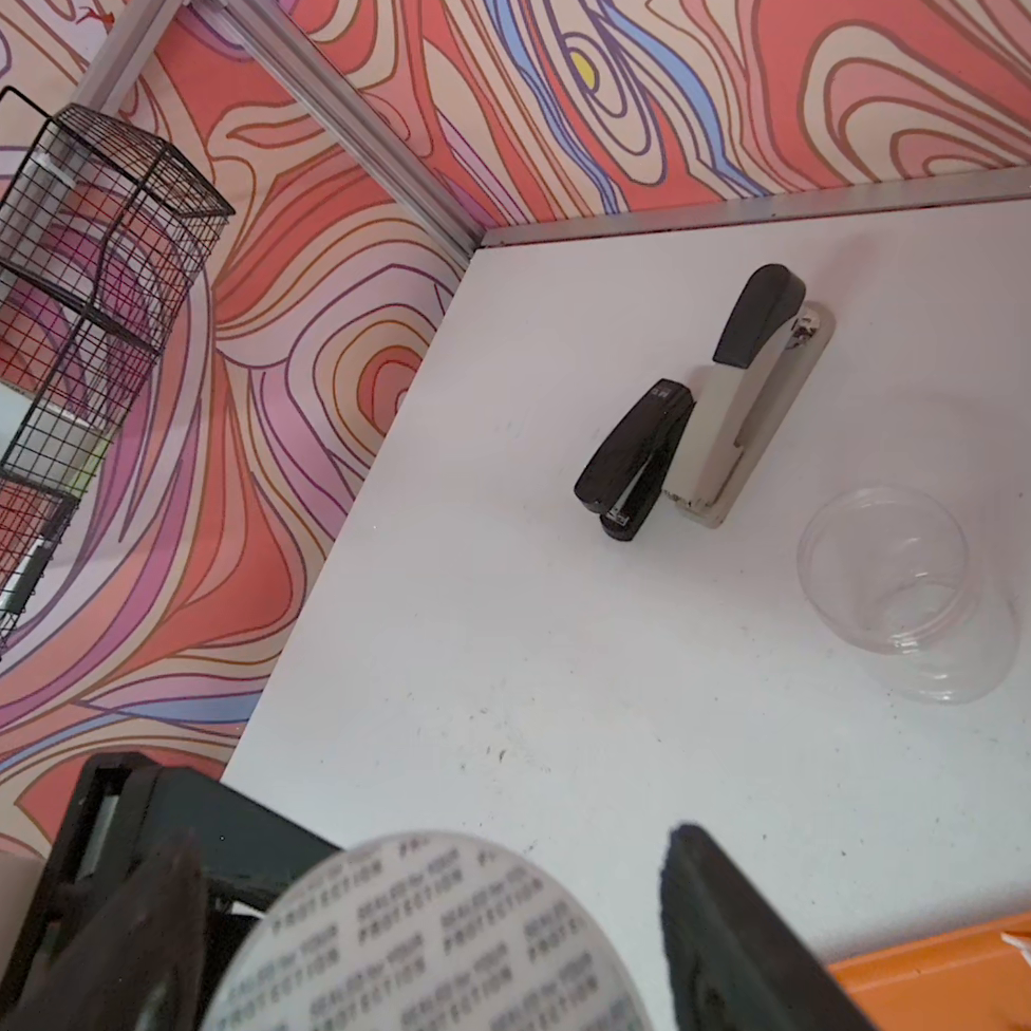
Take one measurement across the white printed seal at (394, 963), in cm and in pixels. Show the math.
Real size ≈ 4.8 cm
Edges: (231, 963), (623, 963)
Size in pixels = 623 - 231 = 392 px
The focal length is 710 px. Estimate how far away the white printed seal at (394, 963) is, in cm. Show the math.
Distance = focal length × real size / size in pixels = 710 × 4.8 / 392 = 8.7 cm
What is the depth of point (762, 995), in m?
0.067
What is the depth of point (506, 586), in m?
0.554
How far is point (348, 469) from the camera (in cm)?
81.3
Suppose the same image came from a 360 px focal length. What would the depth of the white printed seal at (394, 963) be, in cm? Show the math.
Distance = focal length × real size / size in pixels = 360 × 4.8 / 392 = 4.4 cm
